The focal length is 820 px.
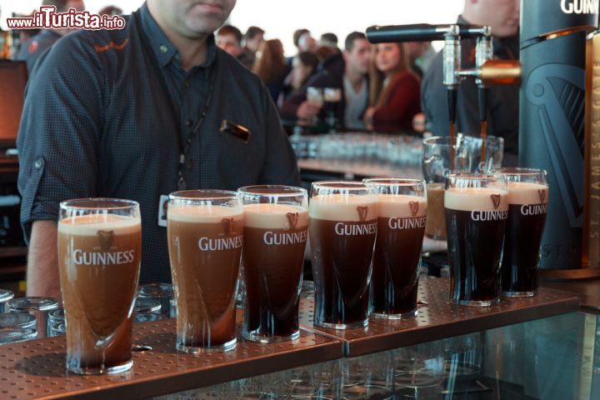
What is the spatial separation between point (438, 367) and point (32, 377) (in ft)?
1.97

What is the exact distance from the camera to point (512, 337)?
1.33 metres

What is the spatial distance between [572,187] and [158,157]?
1.21m

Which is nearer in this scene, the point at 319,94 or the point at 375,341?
the point at 375,341

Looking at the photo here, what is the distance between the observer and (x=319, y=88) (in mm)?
7172

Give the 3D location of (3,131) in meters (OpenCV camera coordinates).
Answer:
(-1.38, -0.32, 3.80)

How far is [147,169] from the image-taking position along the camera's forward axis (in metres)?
2.35

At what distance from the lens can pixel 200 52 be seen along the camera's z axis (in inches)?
99.0

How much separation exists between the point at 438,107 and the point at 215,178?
5.01ft

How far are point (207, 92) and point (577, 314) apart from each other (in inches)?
56.8

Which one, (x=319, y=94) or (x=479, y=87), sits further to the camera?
(x=319, y=94)

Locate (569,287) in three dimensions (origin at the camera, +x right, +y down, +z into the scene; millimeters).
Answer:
(510, 165, 1546)

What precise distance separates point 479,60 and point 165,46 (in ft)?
3.43

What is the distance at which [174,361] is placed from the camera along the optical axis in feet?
3.28

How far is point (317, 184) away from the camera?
1.14 metres

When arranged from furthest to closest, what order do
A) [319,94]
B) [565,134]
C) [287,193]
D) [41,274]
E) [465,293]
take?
[319,94] > [41,274] > [565,134] > [465,293] > [287,193]

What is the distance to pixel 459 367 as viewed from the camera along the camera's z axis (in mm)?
1245

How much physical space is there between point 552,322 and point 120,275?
766 millimetres

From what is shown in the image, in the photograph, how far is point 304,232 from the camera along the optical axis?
1081 mm

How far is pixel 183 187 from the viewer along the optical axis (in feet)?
7.91

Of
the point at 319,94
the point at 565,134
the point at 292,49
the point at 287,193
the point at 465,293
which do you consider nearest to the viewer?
the point at 287,193

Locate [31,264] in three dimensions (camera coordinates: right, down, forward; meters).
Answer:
(-0.70, 0.17, 2.12)

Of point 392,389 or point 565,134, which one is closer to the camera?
point 392,389
